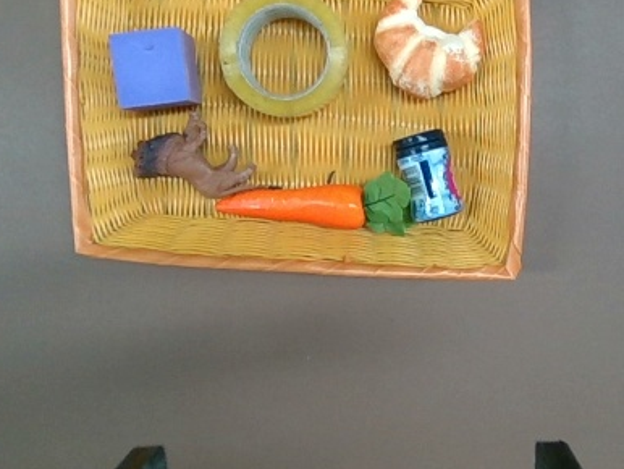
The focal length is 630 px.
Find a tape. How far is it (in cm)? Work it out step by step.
Pixel: (267, 5)
Edge pixels: (220, 52), (346, 52)
Apparent span = 346 - 220 = 126 px
True span ≈ 11.2 cm
Distance = focal length × true span / apparent span = 630 × 11.2 / 126 = 56.0 cm
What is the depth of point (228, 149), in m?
0.600
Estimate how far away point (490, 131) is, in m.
0.582
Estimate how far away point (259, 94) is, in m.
0.565
